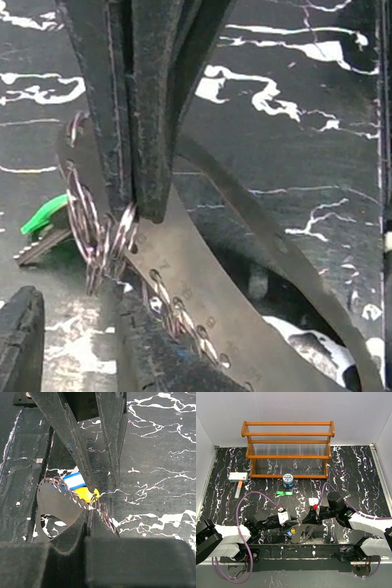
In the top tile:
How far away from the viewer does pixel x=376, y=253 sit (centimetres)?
I'd estimate 24.9 centimetres.
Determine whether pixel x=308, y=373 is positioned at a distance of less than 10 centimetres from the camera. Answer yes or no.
no
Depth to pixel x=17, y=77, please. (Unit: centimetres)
The camera is 29.3 centimetres from pixel x=17, y=77.
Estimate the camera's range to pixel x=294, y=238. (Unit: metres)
Close to 0.251 metres.
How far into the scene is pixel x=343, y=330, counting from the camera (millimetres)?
The depth is 230 millimetres.
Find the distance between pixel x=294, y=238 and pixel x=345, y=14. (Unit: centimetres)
Just about 13.6 centimetres.
